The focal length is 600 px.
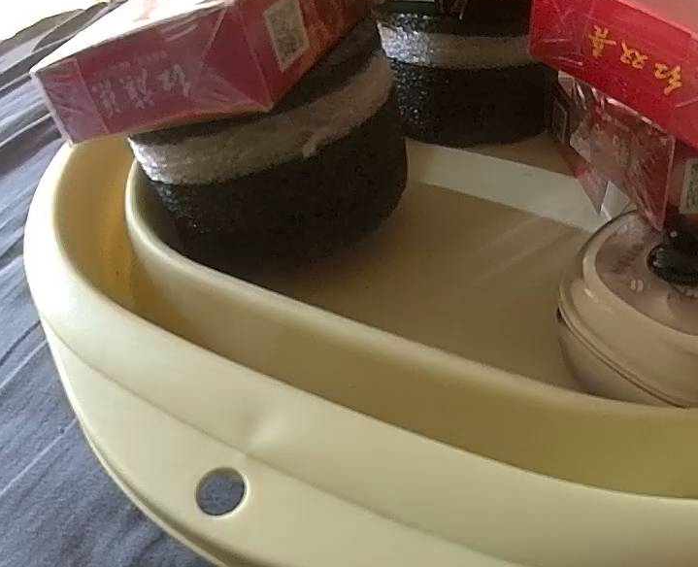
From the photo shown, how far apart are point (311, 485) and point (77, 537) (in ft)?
0.292

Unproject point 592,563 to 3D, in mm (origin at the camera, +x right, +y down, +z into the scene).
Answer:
(26, 29, 54)

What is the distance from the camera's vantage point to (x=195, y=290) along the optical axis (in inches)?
3.83

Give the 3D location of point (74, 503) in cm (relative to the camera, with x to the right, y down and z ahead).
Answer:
(-6.9, 4.9, 13.0)

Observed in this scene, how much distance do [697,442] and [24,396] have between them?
0.568 ft

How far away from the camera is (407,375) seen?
7.9 cm

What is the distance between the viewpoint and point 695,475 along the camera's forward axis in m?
0.070

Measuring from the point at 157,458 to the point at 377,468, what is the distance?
3.0 centimetres

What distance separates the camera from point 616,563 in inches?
2.11

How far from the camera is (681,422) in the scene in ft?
0.228

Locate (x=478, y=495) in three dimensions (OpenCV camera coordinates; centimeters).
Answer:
(1.4, 2.2, 6.0)

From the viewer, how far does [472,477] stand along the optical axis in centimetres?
6.1

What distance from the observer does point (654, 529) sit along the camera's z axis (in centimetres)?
5.4

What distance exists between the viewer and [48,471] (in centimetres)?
13.8

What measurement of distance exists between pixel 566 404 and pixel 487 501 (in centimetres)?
2.1

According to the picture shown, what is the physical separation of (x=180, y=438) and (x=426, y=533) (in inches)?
1.36

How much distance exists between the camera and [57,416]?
0.502 feet

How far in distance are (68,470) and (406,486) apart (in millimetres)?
112
